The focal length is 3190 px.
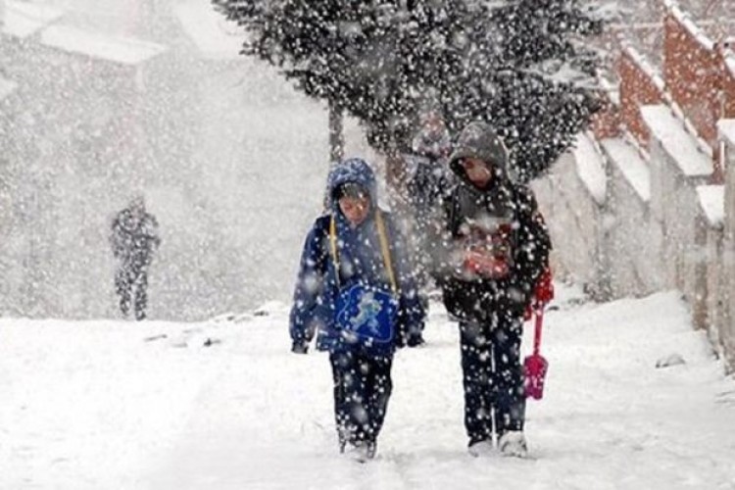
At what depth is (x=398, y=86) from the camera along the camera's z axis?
108 feet

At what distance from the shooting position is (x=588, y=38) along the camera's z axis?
1523 inches

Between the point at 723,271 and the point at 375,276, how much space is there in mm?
7373

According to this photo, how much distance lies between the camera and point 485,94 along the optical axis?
3437cm

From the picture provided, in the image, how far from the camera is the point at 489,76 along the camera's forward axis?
1351 inches

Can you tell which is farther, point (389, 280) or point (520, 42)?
point (520, 42)

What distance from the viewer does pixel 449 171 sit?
16.4 m

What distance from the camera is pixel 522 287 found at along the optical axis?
46.9 ft

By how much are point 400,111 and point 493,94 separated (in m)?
1.53

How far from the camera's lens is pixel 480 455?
14.6m

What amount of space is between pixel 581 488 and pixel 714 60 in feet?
36.8

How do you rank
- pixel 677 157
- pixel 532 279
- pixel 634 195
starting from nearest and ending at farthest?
pixel 532 279, pixel 677 157, pixel 634 195

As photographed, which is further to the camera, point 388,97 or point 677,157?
point 388,97

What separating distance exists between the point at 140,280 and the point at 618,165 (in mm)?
9372

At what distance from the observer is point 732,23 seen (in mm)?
37125

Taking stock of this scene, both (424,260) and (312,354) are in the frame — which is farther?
(312,354)

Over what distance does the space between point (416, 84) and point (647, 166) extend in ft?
8.48

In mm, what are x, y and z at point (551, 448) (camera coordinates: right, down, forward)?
(876, 969, 15195)

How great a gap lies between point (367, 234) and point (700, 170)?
10591 mm

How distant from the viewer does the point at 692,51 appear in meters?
25.4

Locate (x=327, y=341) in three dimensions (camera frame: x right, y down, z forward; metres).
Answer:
(-0.18, 0.45, 14.77)

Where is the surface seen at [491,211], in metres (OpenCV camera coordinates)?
(0.56, -0.15, 14.40)

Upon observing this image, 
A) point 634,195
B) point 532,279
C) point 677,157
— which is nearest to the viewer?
point 532,279
